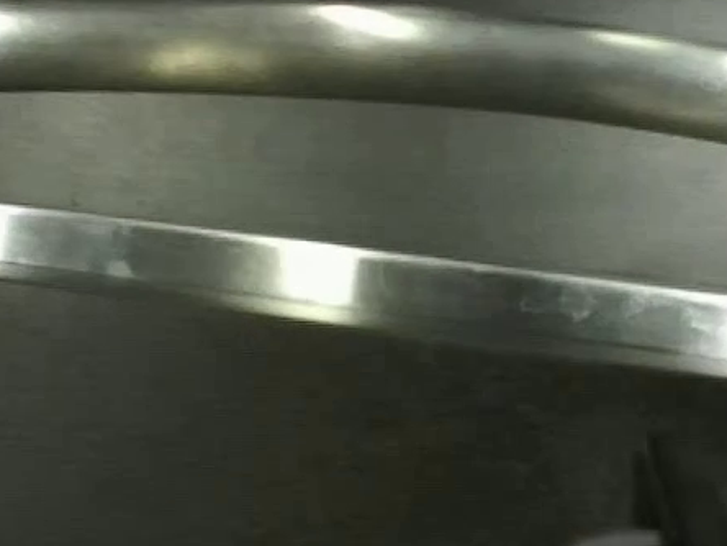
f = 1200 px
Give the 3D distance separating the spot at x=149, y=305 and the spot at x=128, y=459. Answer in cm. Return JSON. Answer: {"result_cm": 2.8}
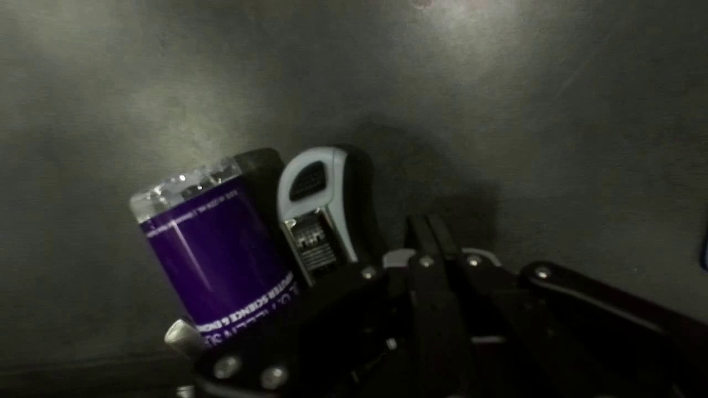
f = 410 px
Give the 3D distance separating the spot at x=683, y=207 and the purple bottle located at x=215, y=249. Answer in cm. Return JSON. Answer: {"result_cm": 21.0}
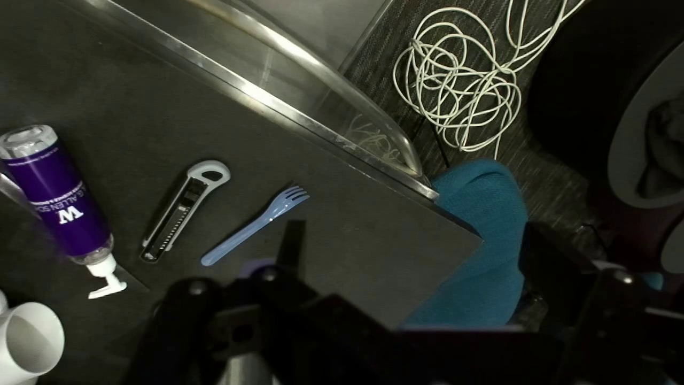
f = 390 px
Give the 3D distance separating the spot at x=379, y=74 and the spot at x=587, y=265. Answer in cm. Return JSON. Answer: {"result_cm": 125.1}
